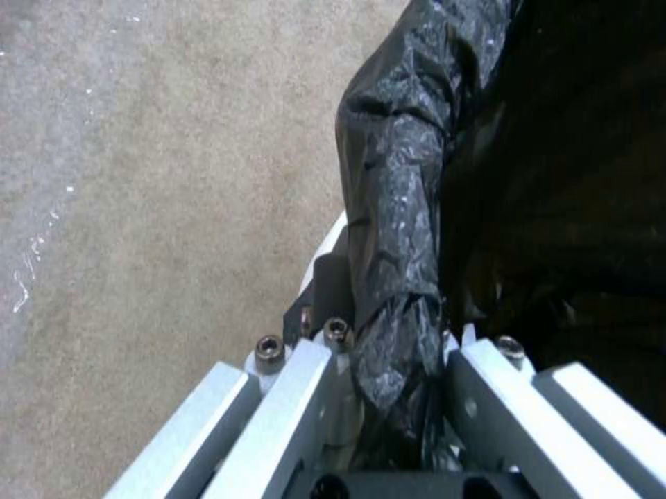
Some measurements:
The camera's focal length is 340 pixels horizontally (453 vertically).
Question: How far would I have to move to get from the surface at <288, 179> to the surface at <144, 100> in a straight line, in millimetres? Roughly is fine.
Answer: 211 mm

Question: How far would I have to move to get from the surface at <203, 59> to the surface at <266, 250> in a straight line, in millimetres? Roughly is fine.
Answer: 255 mm

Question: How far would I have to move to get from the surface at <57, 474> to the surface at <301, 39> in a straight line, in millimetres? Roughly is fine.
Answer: 558 mm

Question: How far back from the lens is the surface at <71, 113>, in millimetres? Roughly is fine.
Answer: 425 mm

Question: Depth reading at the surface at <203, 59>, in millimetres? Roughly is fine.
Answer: 514 mm

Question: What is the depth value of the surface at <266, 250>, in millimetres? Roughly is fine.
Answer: 440 mm

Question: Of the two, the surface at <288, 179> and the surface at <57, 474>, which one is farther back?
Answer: the surface at <288, 179>

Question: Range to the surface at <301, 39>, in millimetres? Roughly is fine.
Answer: 598 mm

